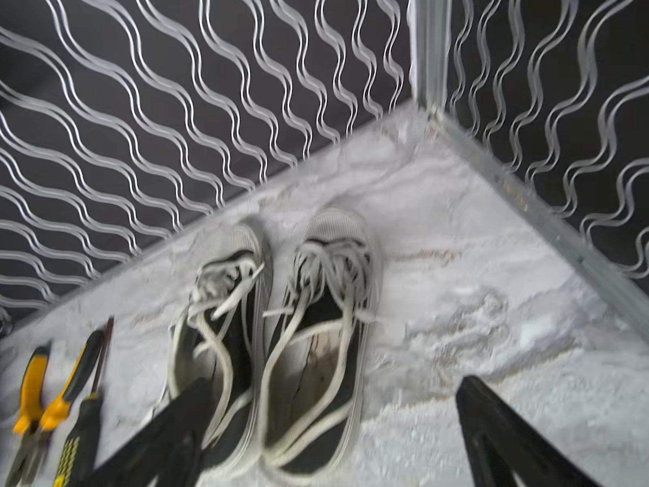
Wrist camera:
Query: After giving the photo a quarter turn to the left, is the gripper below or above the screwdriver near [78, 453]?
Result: above
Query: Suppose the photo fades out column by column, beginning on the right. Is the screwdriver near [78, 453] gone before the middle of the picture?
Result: no
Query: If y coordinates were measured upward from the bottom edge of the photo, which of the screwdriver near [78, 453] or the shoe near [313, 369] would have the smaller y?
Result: the screwdriver
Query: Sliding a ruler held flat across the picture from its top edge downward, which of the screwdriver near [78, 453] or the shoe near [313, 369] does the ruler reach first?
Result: the shoe
